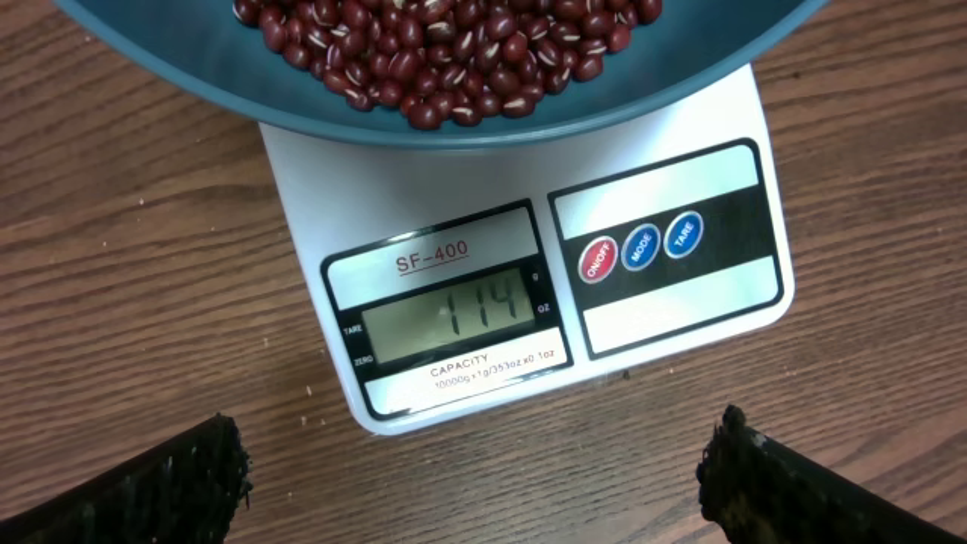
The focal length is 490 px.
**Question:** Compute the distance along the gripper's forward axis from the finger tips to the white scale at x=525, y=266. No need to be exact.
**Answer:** 7 centimeters.

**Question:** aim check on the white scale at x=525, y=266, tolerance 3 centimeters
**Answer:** Yep.

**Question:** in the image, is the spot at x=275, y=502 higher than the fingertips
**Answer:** Nope.

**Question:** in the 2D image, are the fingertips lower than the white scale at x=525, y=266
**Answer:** Yep.

